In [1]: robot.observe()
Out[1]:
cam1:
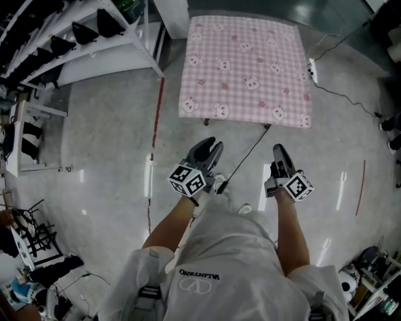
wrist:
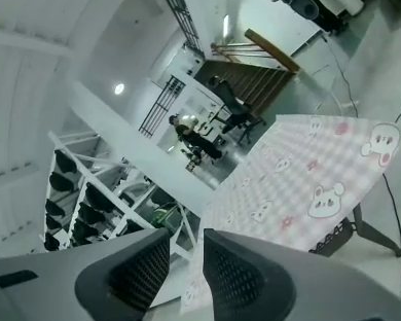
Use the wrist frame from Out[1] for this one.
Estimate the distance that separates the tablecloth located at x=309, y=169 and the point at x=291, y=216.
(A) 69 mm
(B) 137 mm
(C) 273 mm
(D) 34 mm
B
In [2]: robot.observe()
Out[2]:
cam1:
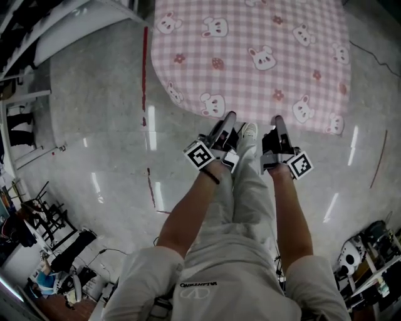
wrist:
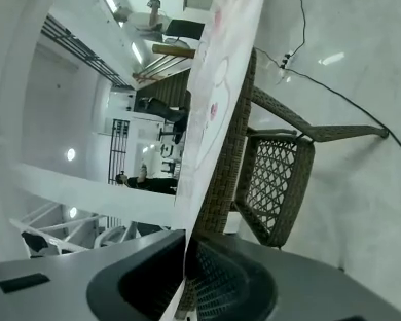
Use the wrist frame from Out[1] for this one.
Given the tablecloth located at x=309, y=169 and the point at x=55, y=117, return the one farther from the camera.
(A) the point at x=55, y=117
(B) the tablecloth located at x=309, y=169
A
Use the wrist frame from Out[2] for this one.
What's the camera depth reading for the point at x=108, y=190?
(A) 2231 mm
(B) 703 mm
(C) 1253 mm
C
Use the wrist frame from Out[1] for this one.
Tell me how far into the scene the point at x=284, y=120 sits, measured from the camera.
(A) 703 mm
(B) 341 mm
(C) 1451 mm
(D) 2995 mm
A
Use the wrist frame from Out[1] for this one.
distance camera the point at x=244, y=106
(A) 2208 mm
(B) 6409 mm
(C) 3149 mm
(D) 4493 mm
A
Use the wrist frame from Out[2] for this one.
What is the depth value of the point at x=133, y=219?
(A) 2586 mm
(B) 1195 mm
B
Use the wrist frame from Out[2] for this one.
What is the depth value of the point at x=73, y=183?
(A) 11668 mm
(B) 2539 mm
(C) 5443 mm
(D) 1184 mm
D
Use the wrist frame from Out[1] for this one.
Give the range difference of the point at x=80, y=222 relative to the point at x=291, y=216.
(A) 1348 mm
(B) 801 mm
B
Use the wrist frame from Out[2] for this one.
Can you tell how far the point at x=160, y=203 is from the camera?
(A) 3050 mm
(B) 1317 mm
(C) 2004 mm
B
